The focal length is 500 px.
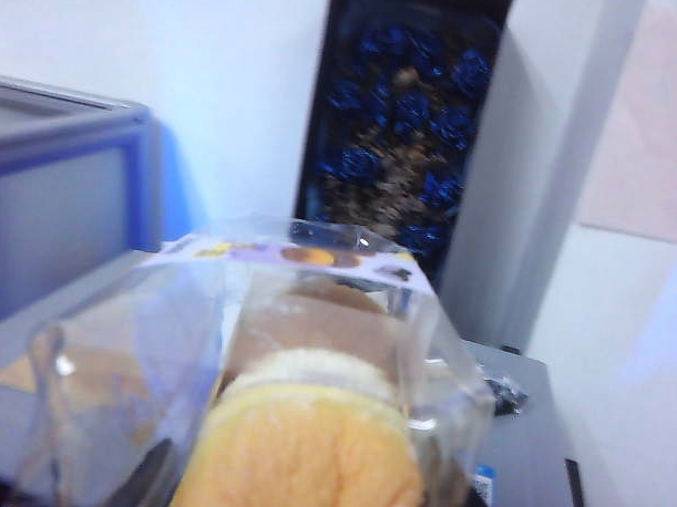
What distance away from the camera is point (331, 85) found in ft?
2.099

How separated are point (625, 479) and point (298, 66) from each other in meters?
0.700

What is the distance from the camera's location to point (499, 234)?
29.22 inches

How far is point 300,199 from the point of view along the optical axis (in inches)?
26.23

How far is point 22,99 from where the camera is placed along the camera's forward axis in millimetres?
825

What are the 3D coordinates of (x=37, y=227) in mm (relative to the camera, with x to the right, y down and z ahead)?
(-372, -32, 633)

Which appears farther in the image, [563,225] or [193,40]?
[193,40]

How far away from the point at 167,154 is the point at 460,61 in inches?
19.42

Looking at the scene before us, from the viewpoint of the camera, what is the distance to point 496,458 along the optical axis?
1.164ft

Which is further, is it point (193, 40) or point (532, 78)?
point (193, 40)

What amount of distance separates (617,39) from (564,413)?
1.403 feet

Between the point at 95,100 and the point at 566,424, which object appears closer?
the point at 566,424

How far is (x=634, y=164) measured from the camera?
49.4 centimetres

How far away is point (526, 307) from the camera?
2.108ft

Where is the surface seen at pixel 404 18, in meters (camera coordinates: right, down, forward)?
(0.084, -0.298, 0.636)

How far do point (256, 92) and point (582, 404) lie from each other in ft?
2.020

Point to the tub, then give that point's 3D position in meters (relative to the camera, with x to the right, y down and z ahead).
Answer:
[409,131], at (0.091, -0.158, 0.645)

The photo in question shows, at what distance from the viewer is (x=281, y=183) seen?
80.9 centimetres
